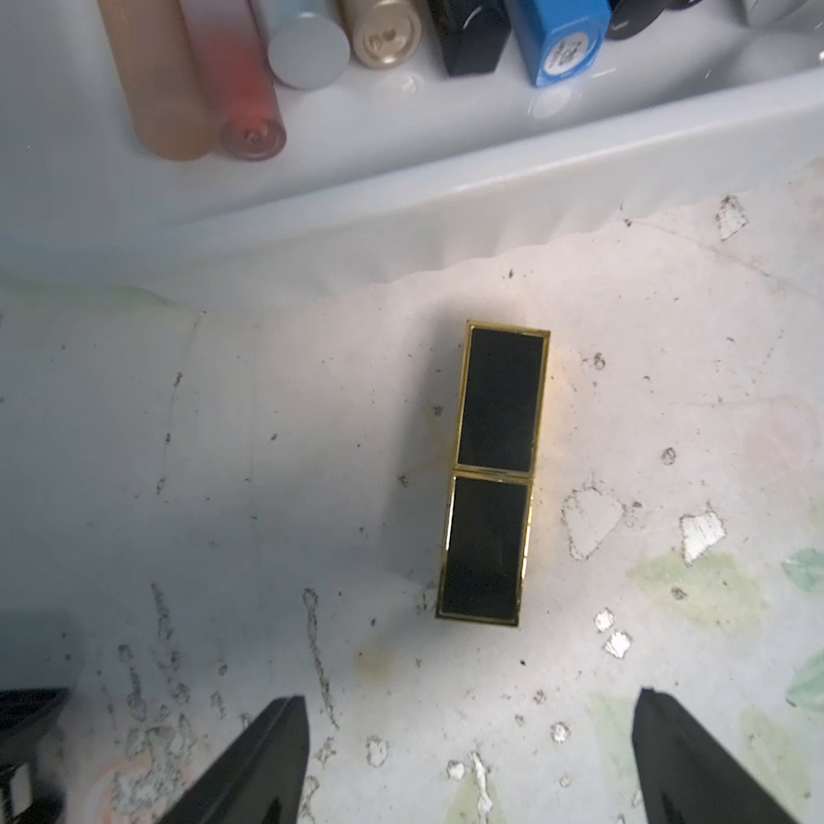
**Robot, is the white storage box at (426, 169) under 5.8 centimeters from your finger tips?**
No.

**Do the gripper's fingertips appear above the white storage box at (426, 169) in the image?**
No.

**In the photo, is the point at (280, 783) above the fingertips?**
No.

